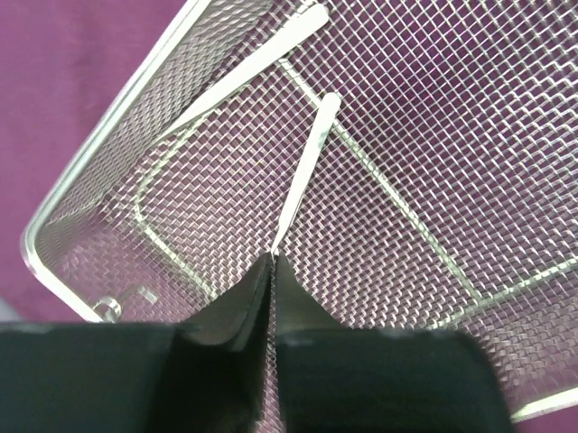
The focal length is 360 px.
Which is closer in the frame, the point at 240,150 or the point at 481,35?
the point at 481,35

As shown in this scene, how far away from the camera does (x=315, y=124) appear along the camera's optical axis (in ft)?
0.684

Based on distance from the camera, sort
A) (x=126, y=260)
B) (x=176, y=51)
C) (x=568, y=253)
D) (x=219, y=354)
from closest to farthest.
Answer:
(x=219, y=354)
(x=176, y=51)
(x=568, y=253)
(x=126, y=260)

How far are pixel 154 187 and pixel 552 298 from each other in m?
0.269

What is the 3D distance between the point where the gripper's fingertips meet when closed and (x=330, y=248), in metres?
0.098

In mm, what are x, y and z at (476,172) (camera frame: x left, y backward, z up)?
(-107, -200, 27)

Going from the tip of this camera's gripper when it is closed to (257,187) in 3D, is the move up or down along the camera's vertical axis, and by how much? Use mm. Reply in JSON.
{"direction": "up", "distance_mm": 39}

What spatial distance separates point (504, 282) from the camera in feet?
0.736

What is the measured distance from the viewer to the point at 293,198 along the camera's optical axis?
231mm

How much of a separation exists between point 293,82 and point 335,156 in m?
0.049

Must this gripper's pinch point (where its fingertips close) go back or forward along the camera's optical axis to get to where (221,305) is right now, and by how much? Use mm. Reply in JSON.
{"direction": "back", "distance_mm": 59}

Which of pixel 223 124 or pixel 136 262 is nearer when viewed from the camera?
pixel 223 124

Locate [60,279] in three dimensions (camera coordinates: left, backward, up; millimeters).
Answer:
(139, -216, -36)

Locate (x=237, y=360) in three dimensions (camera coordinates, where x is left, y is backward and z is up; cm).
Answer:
(0.9, -6.6, -2.6)

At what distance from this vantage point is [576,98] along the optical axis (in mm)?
176

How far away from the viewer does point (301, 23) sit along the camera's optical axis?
0.187 meters

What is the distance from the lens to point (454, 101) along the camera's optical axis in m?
0.188

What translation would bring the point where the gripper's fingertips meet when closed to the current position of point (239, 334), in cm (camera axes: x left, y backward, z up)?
(0.4, 7.9, -0.6)

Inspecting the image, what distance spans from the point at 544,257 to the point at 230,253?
0.202 metres

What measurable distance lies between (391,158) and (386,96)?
3.5 cm

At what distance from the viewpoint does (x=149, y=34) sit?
0.686ft

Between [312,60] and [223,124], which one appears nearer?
[312,60]

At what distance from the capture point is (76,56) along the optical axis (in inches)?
8.72

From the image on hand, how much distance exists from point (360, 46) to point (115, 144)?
141 millimetres

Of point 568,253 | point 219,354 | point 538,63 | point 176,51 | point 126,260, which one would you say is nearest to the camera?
point 219,354

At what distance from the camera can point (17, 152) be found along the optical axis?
264 mm

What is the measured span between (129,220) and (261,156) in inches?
4.59
